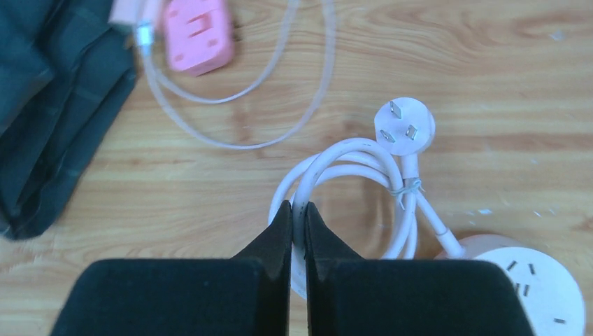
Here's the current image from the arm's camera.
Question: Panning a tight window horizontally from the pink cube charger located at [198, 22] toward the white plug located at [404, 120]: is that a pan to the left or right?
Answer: right

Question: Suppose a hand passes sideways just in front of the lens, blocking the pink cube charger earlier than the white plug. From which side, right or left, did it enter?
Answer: left

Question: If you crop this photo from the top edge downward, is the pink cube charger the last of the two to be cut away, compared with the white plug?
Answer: no

